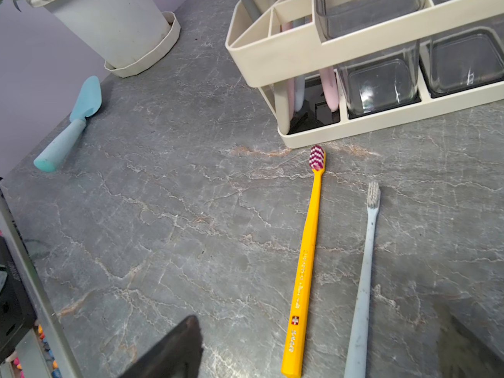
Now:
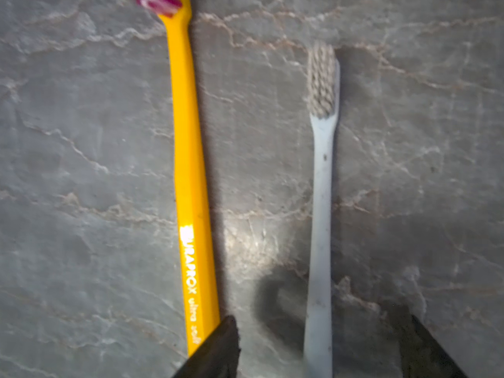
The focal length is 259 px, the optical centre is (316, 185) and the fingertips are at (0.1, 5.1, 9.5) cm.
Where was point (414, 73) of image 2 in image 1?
[411, 197]
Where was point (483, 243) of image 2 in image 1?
[447, 271]
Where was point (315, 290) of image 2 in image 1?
[362, 286]
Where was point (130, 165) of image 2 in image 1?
[282, 224]
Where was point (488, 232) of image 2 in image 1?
[449, 265]
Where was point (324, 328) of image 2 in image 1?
[365, 306]
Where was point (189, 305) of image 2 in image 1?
[298, 286]
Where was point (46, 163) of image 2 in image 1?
[242, 220]
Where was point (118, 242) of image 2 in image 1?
[264, 259]
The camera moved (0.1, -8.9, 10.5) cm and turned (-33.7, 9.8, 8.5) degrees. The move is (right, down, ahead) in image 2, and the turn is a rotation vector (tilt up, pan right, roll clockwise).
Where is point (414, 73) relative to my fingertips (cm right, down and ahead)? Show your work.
Match in image 1: (411, 197)
Lens distortion: small, but non-square pixels can throw off triangulation
Depth by eye ≈ 8.8 cm
Right of the camera ≈ 3.3 cm
Down from the camera ≈ -3.5 cm
Offset = (right, down, depth) − fingertips = (3.3, -3.5, 8.8) − (0.1, 5.1, 9.5) = (3.2, -8.6, -0.7) cm
Between the fingers? no
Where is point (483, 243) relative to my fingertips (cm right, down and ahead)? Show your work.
Match in image 1: (447, 271)
Lens distortion: small
Without the rotation = (447, 271) rotated by (33.7, -9.8, -8.5) degrees = (394, 98)
Parallax in y = 98 − 243 = -145 px
Pixels from centre = 98 − 185 = -87 px
Depth = (focal length × move down − pixels from centre × move ahead) ÷ parallax = (259 × (-8.9) − (-87) × 10.5) ÷ (-145) = (-2305.1 − (-913.5)) ÷ (-145) = -1391.6 ÷ (-145) = 9.6 cm
Right of the camera ≈ 6.2 cm
Down from the camera ≈ 2.0 cm
Offset = (right, down, depth) − fingertips = (6.2, 2.0, 9.6) − (0.1, 5.1, 9.5) = (6.1, -3.1, 0.1) cm
Between the fingers? no
